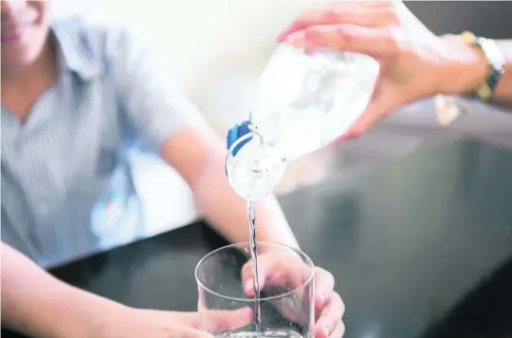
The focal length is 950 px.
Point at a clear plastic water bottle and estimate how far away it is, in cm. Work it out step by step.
Pixel: (296, 114)
Endpoints: (229, 182), (355, 53)
Span in the image = sqrt((355 - 229)**2 + (182 - 53)**2) = 180 px
Physical span ~ 15.1 cm
Depth = focal length * physical span / span in the image = 950 * 15.1 / 180 = 79.7 cm
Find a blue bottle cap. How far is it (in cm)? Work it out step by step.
Pixel: (238, 135)
Endpoints: (228, 149), (246, 121)
Span in the image = sqrt((246 - 228)**2 + (149 - 121)**2) = 33 px
Physical span ~ 2.6 cm
Depth = focal length * physical span / span in the image = 950 * 2.6 / 33 = 74.8 cm
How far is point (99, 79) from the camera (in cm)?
86.7
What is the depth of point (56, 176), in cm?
86.7
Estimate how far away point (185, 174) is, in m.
0.90
